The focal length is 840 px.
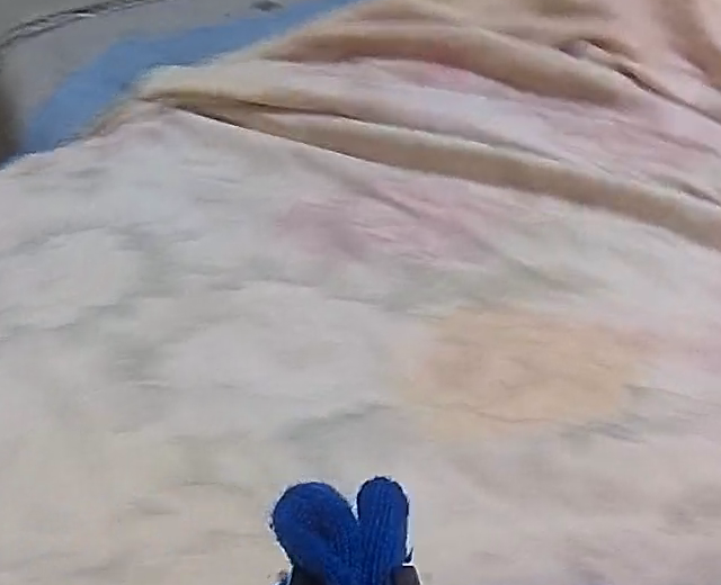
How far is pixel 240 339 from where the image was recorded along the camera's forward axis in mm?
394

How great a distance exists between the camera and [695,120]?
1.643ft

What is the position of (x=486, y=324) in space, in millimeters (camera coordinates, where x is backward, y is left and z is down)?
(-388, -58, 14)

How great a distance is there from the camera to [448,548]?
0.292 metres

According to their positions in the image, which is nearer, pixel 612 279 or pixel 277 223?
pixel 612 279

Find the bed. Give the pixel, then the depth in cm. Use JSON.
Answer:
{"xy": [24, 358], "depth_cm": 39.3}

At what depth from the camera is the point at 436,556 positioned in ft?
0.949

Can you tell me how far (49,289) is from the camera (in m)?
0.438

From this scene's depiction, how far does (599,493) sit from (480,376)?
0.258 feet

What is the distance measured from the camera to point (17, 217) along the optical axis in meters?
0.507

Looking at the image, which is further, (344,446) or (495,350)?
(495,350)

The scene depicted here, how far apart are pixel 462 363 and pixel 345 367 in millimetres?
52

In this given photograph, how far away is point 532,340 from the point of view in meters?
0.377

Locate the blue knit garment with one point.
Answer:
(350, 572)

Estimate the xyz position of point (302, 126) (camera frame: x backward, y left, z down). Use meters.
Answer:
(-0.547, 0.038, -0.110)

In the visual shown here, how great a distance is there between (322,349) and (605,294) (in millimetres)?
141

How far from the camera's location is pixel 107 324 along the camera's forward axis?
411 mm

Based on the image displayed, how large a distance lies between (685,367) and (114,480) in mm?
253

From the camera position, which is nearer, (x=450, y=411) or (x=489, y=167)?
(x=450, y=411)
